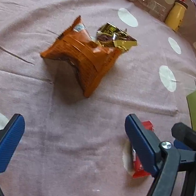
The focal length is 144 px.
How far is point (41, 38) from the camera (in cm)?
20.8
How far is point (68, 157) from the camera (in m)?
0.142
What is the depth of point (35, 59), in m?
0.188
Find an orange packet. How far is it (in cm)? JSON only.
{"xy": [83, 58], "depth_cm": 16.3}
